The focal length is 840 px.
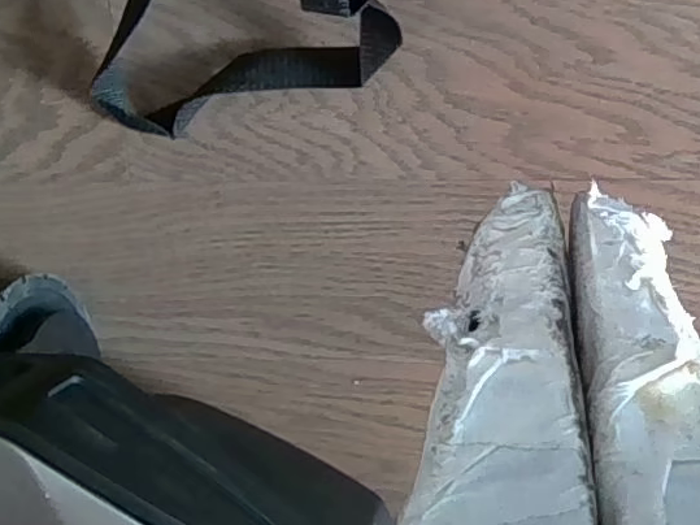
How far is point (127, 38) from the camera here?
0.56 m

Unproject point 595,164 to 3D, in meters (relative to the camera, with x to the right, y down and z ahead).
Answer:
(0.160, -0.064, 0.530)

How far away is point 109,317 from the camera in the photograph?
2.061ft

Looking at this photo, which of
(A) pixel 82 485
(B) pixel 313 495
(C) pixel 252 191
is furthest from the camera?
(C) pixel 252 191

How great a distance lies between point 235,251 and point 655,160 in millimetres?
289

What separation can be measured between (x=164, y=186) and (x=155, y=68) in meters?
0.08

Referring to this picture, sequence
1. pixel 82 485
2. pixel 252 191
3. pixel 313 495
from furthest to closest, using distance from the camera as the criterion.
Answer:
pixel 252 191
pixel 313 495
pixel 82 485

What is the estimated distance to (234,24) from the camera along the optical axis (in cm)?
55.7

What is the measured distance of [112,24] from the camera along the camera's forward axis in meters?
0.57

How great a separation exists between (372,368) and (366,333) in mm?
27

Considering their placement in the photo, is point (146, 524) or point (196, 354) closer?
point (146, 524)

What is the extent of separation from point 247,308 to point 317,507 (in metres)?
0.18

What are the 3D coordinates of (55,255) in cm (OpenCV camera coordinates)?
(-20.1, -0.4, 62.4)

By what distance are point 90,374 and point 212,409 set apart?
0.532 feet

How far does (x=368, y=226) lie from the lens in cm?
57.2

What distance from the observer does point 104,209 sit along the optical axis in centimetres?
60.7

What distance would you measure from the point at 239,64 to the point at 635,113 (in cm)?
25.7

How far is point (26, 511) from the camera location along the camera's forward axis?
0.37 m

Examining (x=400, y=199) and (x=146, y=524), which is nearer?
(x=146, y=524)

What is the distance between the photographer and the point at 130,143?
591mm

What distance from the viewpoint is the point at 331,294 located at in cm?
59.1

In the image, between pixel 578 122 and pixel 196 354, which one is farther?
pixel 196 354

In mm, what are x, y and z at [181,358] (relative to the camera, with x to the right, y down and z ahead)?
(-117, 69, 627)
